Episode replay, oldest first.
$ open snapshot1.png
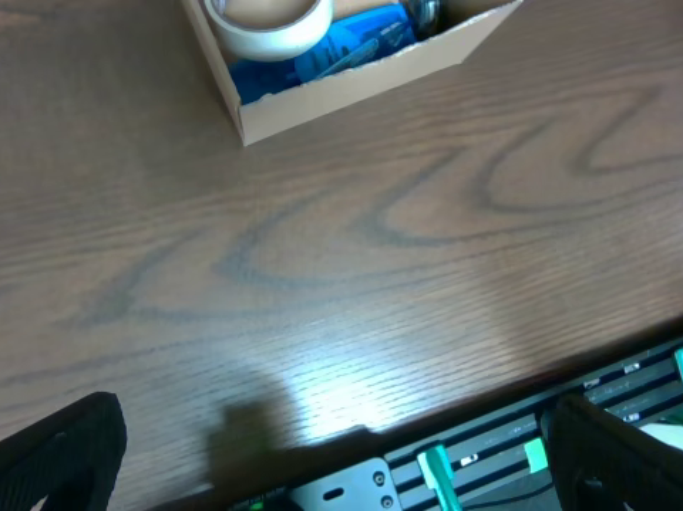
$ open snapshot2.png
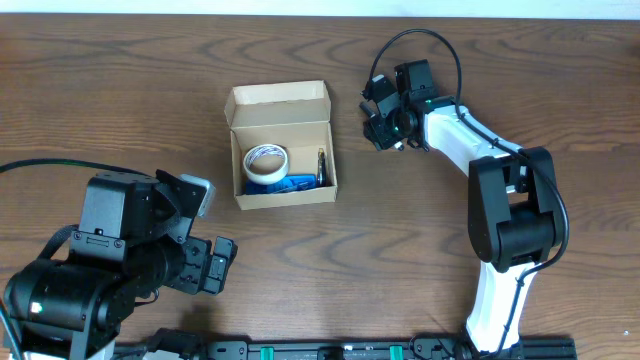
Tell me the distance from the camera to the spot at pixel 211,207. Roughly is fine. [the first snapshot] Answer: about 35 centimeters
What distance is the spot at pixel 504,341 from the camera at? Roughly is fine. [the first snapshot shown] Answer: about 39 centimeters
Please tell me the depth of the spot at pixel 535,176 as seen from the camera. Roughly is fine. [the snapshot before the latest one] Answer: about 39 centimeters
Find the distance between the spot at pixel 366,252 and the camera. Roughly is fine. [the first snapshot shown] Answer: about 37 centimeters
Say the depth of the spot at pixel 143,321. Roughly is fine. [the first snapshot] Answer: about 34 centimeters
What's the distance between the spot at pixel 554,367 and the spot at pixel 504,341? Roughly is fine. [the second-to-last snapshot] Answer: about 5 centimeters
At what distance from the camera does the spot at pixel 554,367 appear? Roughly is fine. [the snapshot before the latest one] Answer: about 39 centimeters
